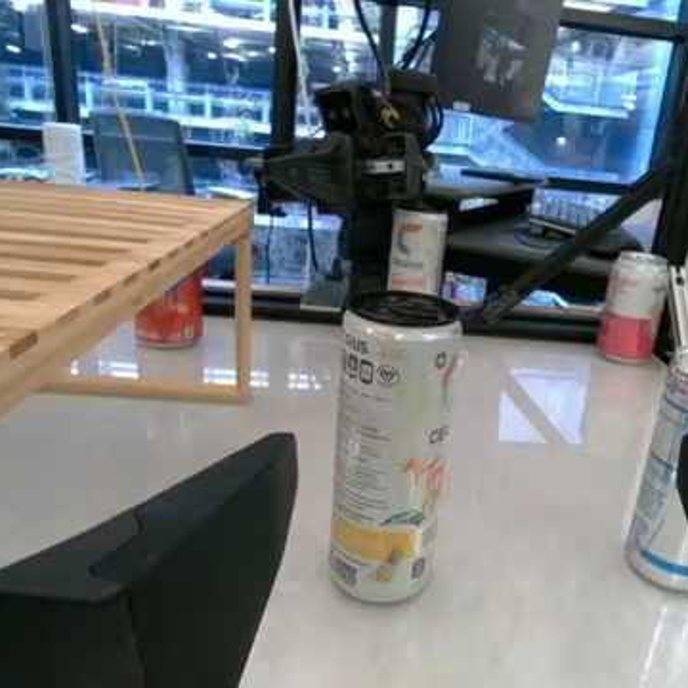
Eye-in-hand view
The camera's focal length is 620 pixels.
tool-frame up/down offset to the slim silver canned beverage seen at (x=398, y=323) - Down 27 mm.
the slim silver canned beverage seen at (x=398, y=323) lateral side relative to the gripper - Left.
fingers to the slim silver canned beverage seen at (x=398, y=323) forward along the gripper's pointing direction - 166 mm.
